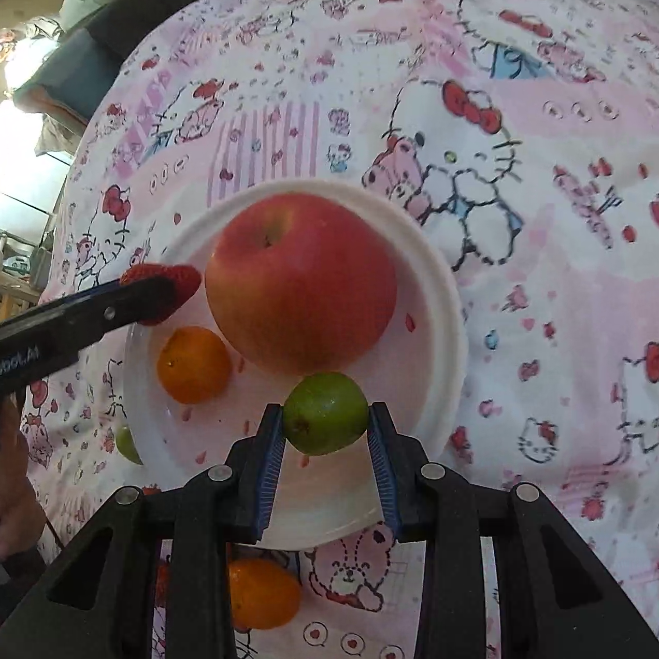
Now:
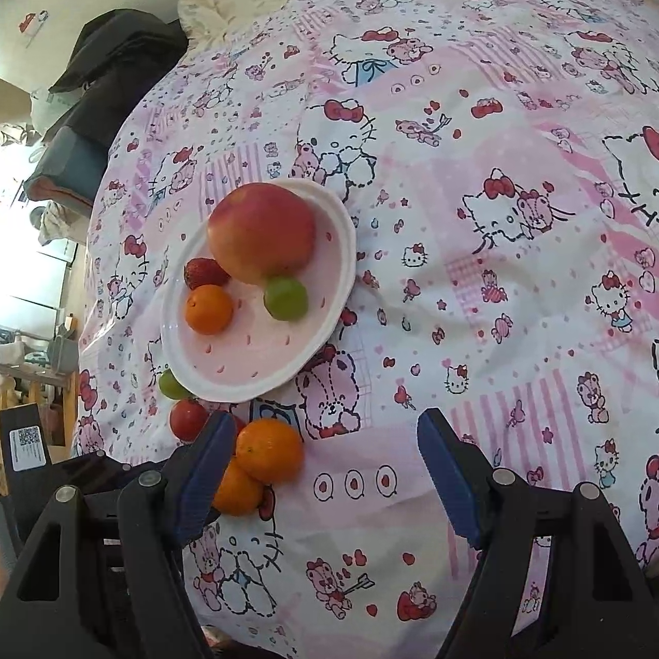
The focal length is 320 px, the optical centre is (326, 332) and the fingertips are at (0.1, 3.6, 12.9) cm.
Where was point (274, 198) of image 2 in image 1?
[339, 248]
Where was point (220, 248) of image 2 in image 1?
[227, 315]
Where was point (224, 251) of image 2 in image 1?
[231, 319]
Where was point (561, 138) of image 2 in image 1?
out of view
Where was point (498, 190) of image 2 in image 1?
out of view
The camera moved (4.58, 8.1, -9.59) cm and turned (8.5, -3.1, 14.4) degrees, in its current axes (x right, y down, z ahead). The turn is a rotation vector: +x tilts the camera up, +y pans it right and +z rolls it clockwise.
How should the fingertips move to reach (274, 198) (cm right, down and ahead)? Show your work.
Same point in image 1: (339, 248)
Lens distortion: too large to triangulate
Estimated depth: about 21.1 cm
Right of the camera: about -3.6 cm
Down from the camera: about -9.5 cm
Offset = (right, down, depth) - fingertips = (-3.6, -9.5, 21.1) - (0.1, 3.6, 12.9) = (-3.7, -13.1, 8.2) cm
If I closed now, would that point be between the fingertips? no
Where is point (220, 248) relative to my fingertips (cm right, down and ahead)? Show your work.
Same point in image 1: (227, 315)
Lens distortion: small
Without the rotation = (227, 315) rotated by (-8.5, 3.1, -14.4) degrees = (250, 385)
Disparity in y = 385 - 248 = 137 px
Pixels from centre = 385 - 332 = 53 px
Depth = (focal length * move down - pixels from centre * move ahead) / disparity = (320 * 8.1 - 53 * (-9.59)) / 137 = (2592 - (-508.27)) / 137 = 3100.27 / 137 = 22.6 cm
Right of the camera: about -7.9 cm
Down from the camera: about -6.3 cm
Offset = (right, down, depth) - fingertips = (-7.9, -6.3, 22.6) - (0.1, 3.6, 12.9) = (-8.0, -9.9, 9.7) cm
If I closed now, would that point be between the fingertips? no
